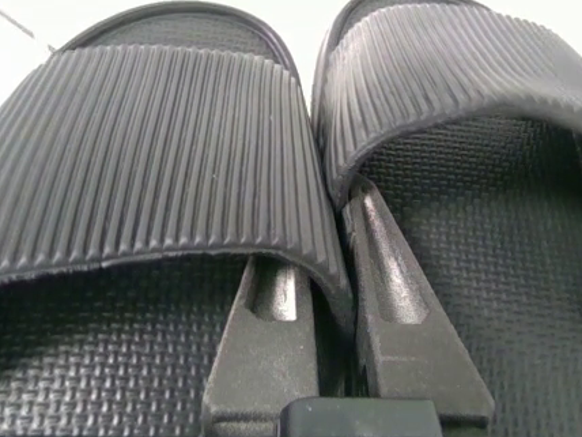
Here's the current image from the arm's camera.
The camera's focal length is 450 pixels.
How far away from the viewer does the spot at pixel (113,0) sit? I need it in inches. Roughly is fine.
16 inches
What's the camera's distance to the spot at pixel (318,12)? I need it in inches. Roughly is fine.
16 inches
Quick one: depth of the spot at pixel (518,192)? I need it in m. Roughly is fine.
0.15 metres
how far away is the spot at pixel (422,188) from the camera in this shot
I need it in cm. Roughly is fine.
15 centimetres
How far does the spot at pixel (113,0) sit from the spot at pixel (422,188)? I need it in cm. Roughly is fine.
37 centimetres
